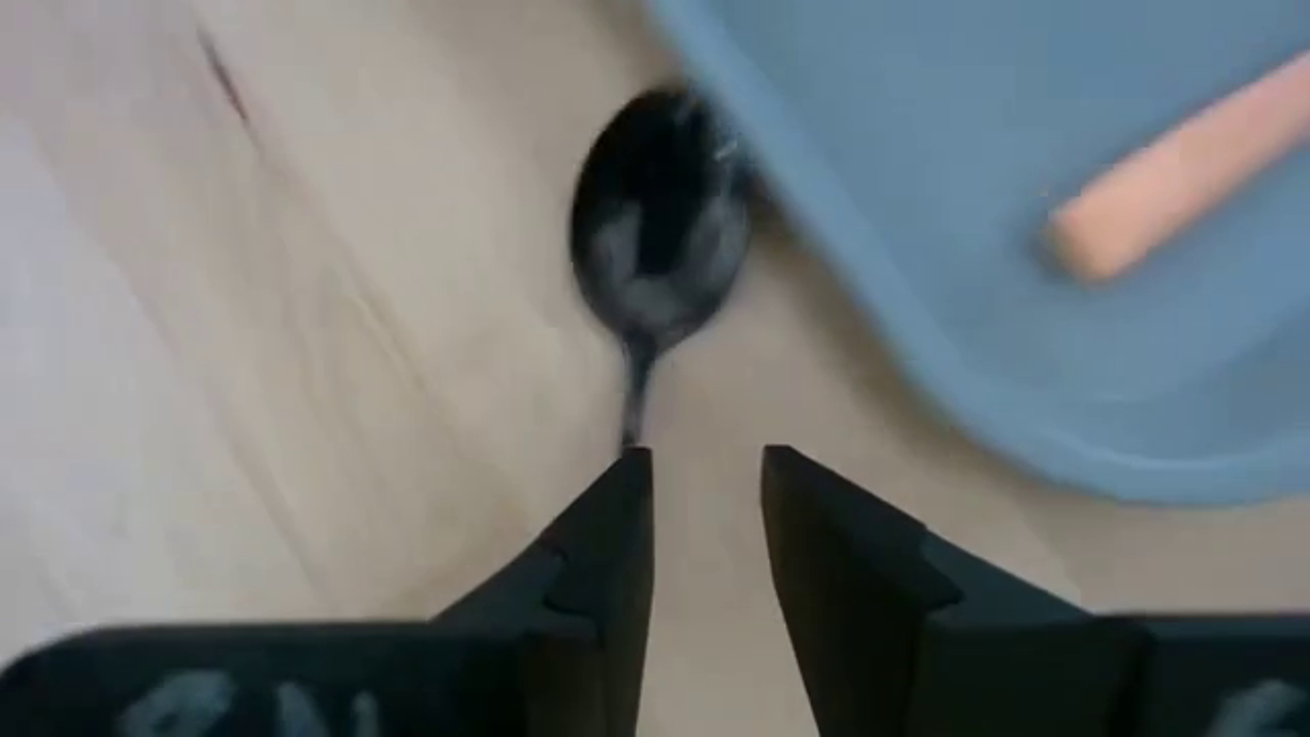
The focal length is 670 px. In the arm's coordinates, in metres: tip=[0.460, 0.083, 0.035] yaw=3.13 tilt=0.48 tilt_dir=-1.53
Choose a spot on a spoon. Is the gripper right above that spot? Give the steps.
Spoon: pixel (658, 224)
Going straight down, the gripper lands at: (703, 473)
Offset right in the picture ≈ -0.011 m
Offset up in the picture ≈ 0.056 m
Picture right, in the arm's axes = (cos(yaw), sin(yaw)) = (cos(3.13), sin(3.13)) = (-1.000, 0.012)
Picture up, in the arm's axes = (-sin(yaw), cos(yaw)) = (-0.012, -1.000)
Move = offset right × picture right + offset up × picture up = -0.011 × (-1.000, 0.012) + 0.056 × (-0.012, -1.000) = (0.010, -0.056) m
New position = tip + move = (0.460, 0.083) + (0.010, -0.056) = (0.470, 0.027) m
Length of the move = √(0.010² + (-0.056)²) = 0.057 m
Lined up (within 0.02 m)? 0.057 ≥ 0.02, so no
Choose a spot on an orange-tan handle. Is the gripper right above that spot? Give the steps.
Orange-tan handle: pixel (1149, 197)
Going straight down, the gripper lands at: (703, 473)
Offset right in the picture ≈ 0.101 m
Offset up in the picture ≈ 0.063 m
Picture right, in the arm's axes = (cos(yaw), sin(yaw)) = (cos(3.13), sin(3.13)) = (-1.000, 0.012)
Picture up, in the arm's axes = (-sin(yaw), cos(yaw)) = (-0.012, -1.000)
Move = offset right × picture right + offset up × picture up = 0.101 × (-1.000, 0.012) + 0.063 × (-0.012, -1.000) = (-0.102, -0.062) m
New position = tip + move = (0.460, 0.083) + (-0.102, -0.062) = (0.358, 0.021) m
Length of the move = √((-0.102)² + (-0.062)²) = 0.119 m
Lined up (within 0.02 m)? 0.119 ≥ 0.02, so no
